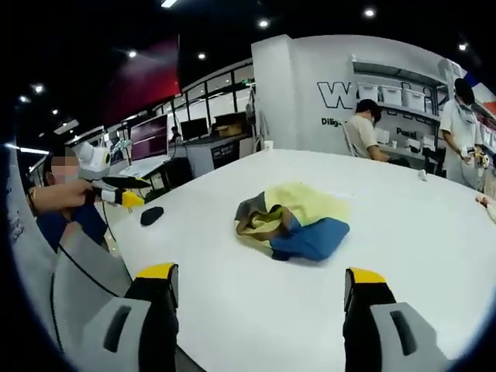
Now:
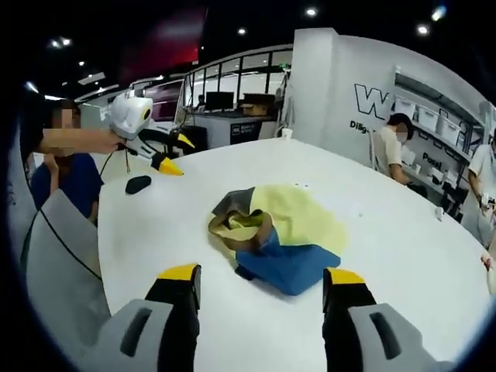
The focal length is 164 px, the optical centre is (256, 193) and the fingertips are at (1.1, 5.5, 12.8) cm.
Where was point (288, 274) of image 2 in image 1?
[317, 243]
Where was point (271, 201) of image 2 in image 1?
[281, 198]
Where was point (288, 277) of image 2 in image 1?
[317, 245]
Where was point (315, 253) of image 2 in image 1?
[329, 223]
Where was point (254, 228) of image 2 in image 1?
[276, 220]
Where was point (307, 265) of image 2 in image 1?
[327, 233]
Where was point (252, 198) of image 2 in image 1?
[265, 200]
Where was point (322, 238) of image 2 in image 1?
[331, 213]
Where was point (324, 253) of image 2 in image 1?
[336, 222]
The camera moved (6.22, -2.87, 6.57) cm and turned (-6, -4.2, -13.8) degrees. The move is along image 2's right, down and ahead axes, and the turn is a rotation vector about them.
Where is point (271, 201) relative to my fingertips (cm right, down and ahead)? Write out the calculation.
In image 1: (281, 198)
Lens distortion: small
Corrected for the turn = (281, 198) rotated by (6, 4.2, 13.8) degrees = (293, 188)
Shift in x = 293 - 271 = 22 px
Pixels from centre = 293 - 256 = 37 px
Depth = (focal length · move right - pixels from centre · move ahead) / shift = (164 · 6.22 - 37 · 6.57) / 22 = (1020.08 - 243.09) / 22 = 776.99 / 22 = 35.3 cm
Right of the camera = (x - centre x) · depth / focal length = (271 - 256) · 35.3 / 164 = 3.2 cm
Down from the camera = (y - centre y) · depth / focal length = (201 - 193) · 35.3 / 164 = 1.7 cm
From the fingertips = (right, down, depth) - fingertips = (3.2, 1.7, 35.3) - (1.1, 5.5, 12.8) = (2.1, -3.8, 22.5) cm
Between the fingers? no
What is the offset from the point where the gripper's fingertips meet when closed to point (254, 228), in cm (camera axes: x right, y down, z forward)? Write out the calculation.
In image 1: (276, 220)
Lens distortion: small
Corrected for the turn = (276, 220) rotated by (6, 4.2, 13.8) degrees = (283, 208)
Shift in x = 283 - 254 = 29 px
Pixels from centre = 283 - 256 = 27 px
Depth = (focal length · move right - pixels from centre · move ahead) / shift = (164 · 6.22 - 27 · 6.57) / 29 = (1020.08 - 177.39) / 29 = 842.69 / 29 = 29.1 cm
Right of the camera = (x - centre x) · depth / focal length = (254 - 256) · 29.1 / 164 = -0.4 cm
Down from the camera = (y - centre y) · depth / focal length = (228 - 193) · 29.1 / 164 = 6.2 cm
From the fingertips = (right, down, depth) - fingertips = (-0.4, 6.2, 29.1) - (1.1, 5.5, 12.8) = (-1.5, 0.7, 16.3) cm
Between the fingers? no
